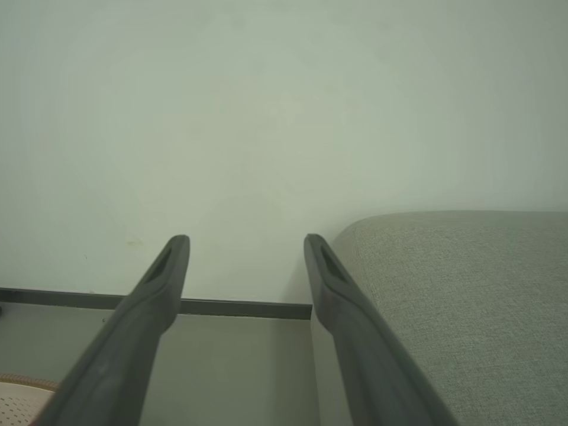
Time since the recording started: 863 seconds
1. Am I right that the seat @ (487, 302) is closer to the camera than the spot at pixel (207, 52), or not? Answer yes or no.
Yes.
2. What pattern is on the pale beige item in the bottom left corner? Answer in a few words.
Small dots or holes
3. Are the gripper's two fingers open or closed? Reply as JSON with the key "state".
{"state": "open"}
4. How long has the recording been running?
The recording has been running for 863 seconds.
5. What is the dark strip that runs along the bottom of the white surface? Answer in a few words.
A baseboard
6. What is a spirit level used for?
A spirit level is used to check whether a surface is perfectly horizontal or vertical.
